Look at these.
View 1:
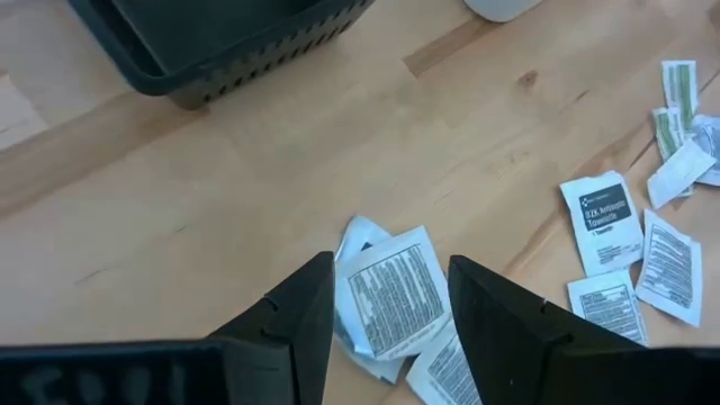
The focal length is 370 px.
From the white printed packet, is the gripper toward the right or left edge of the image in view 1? left
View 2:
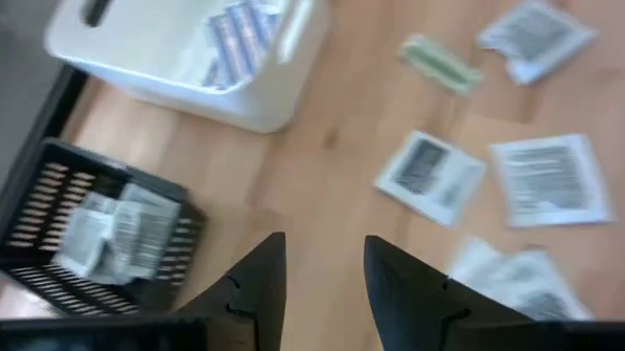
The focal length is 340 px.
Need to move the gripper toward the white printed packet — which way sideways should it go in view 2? right
